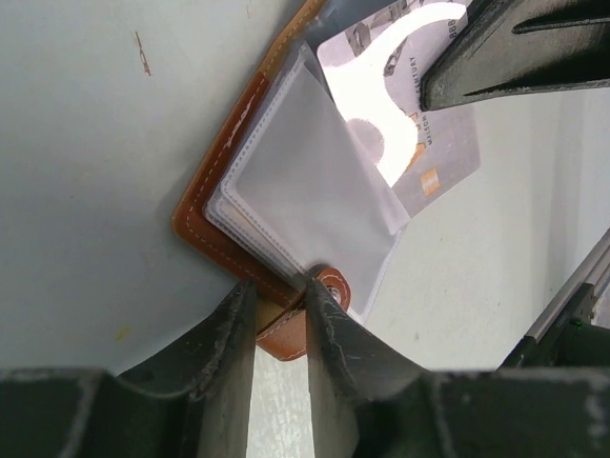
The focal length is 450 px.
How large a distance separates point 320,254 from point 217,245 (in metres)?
0.039

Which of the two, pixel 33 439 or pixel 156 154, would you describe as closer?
pixel 33 439

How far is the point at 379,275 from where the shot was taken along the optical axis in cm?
18.9

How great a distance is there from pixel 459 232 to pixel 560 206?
0.207m

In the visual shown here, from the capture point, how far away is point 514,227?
0.337 meters

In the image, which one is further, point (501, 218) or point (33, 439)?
point (501, 218)

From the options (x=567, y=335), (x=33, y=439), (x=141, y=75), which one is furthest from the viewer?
(x=567, y=335)

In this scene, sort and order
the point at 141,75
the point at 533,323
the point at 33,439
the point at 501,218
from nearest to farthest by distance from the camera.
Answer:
1. the point at 33,439
2. the point at 141,75
3. the point at 501,218
4. the point at 533,323

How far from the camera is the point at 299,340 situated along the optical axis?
0.539ft

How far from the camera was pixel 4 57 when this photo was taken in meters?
0.094

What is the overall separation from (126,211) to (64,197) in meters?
0.016

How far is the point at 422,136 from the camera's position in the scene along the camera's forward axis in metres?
0.185

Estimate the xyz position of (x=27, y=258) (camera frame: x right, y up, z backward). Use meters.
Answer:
(-0.065, -0.007, -0.102)

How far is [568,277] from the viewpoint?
47.3 cm

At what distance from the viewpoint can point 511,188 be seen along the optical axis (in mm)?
325

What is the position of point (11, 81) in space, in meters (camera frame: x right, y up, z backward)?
(-0.064, 0.032, -0.095)

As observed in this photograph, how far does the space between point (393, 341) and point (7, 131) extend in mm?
190

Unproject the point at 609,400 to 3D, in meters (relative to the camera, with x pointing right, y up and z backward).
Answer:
(0.022, -0.012, -0.033)

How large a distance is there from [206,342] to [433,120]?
0.137 meters

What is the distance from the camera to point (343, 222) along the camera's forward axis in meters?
0.165

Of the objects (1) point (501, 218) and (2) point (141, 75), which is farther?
(1) point (501, 218)

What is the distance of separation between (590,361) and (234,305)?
42.5 cm

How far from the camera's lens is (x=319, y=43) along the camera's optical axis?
14.9 cm
